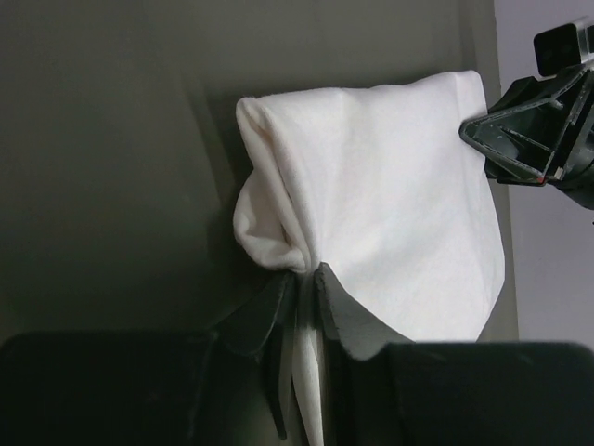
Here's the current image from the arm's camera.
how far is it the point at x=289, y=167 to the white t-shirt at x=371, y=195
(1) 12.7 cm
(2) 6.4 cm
2
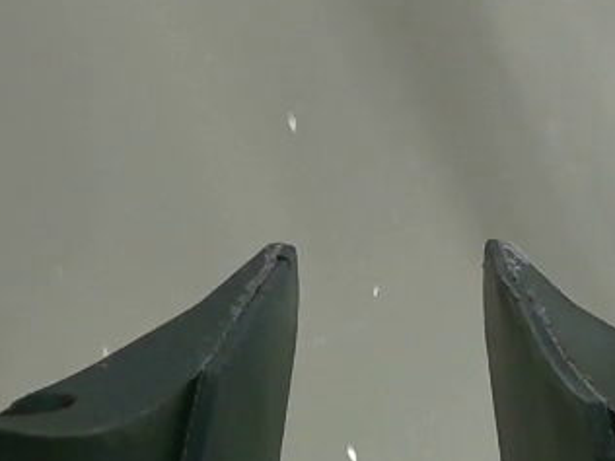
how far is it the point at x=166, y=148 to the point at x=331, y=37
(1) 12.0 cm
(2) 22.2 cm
1
